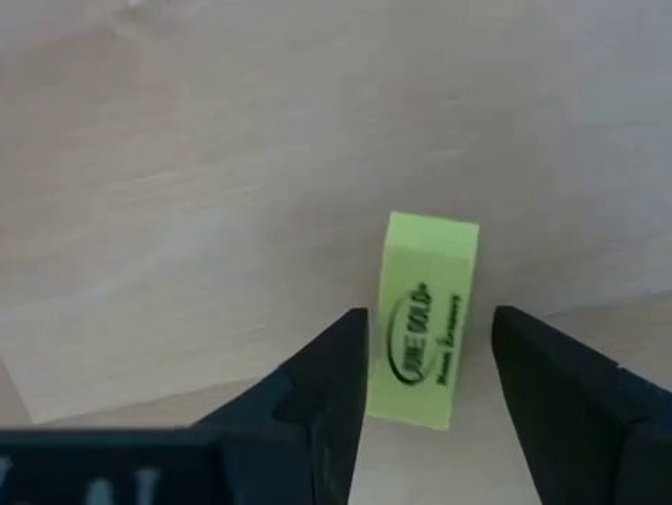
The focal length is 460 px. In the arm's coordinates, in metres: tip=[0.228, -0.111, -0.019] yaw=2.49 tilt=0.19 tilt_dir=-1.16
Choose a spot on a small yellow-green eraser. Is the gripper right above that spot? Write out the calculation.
Small yellow-green eraser: pixel (427, 321)
Where the gripper would land: (441, 329)
Offset right in the image ~ -0.002 m
Offset up in the image ~ 0.005 m
Image right, in the arm's axes = (cos(yaw), sin(yaw)) = (cos(2.49), sin(2.49)) = (-0.795, 0.606)
Image up, in the arm's axes = (-sin(yaw), cos(yaw)) = (-0.606, -0.795)
Move = offset right * image right + offset up * image up = -0.002 * (-0.795, 0.606) + 0.005 * (-0.606, -0.795) = (-0.001, -0.005) m
New position = tip + move = (0.228, -0.111) + (-0.001, -0.005) = (0.227, -0.116) m
Distance to move = sqrt((-0.001)**2 + (-0.005)**2) = 0.005 m
Lined up (within 0.02 m)? 0.005 < 0.02, so yes
